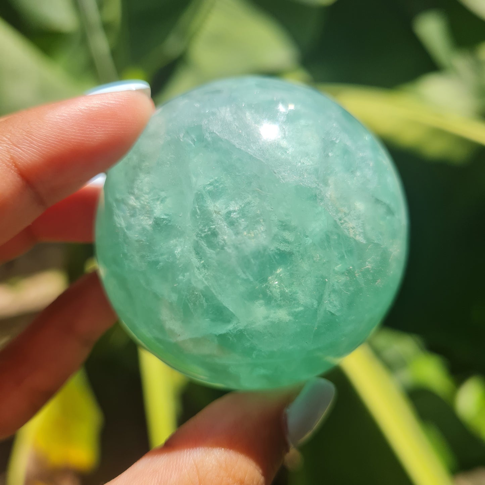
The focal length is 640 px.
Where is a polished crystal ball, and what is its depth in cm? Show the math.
Location: (251, 235)
Edges: (149, 348), (353, 118)
Size in pixels = √((353 - 149)² + (348 - 118)²) = 307 px
Real size ≈ 5.3 cm
Distance from the camera = focal length × real size / size in pixels = 640 × 5.3 / 307 = 11.0 cm
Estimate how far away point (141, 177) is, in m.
0.113
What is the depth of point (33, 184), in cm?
11.8
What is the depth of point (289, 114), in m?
0.115
